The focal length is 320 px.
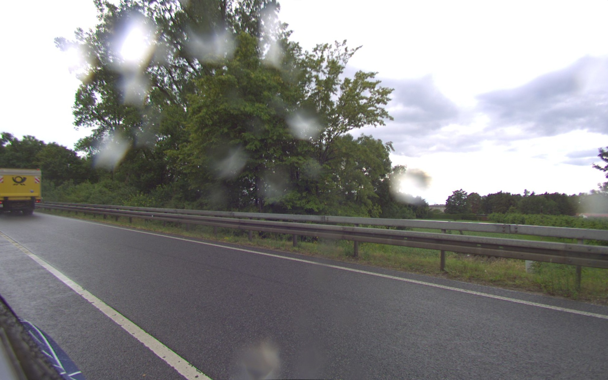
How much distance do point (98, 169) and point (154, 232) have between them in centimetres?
4236

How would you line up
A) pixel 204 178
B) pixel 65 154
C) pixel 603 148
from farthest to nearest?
1. pixel 65 154
2. pixel 603 148
3. pixel 204 178

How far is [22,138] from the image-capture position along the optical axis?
165ft

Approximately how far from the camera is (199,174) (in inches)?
638

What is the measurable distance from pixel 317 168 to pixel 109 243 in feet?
24.6

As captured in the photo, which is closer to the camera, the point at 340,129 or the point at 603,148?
the point at 340,129

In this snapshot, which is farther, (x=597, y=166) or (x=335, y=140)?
(x=597, y=166)

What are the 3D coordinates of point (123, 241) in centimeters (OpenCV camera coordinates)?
(-557, 162, 1001)

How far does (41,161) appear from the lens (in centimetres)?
4509

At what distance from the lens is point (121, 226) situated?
1550 centimetres

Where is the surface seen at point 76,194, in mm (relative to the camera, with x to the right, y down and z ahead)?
(-22644, 566, 32048)

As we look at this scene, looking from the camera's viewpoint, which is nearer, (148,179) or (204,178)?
(204,178)

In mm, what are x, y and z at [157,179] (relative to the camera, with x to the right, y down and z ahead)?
(-10779, -722, 23960)

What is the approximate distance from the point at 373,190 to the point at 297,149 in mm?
5113

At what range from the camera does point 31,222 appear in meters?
18.4

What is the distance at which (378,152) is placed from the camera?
44.0 ft

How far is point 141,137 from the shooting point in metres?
21.3

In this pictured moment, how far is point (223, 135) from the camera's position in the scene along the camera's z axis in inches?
552

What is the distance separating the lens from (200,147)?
1536 cm

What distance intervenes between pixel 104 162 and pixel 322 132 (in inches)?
1870

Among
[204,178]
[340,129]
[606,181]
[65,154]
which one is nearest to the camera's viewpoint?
[340,129]

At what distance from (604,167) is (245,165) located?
2290 centimetres

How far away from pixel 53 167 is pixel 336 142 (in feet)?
149
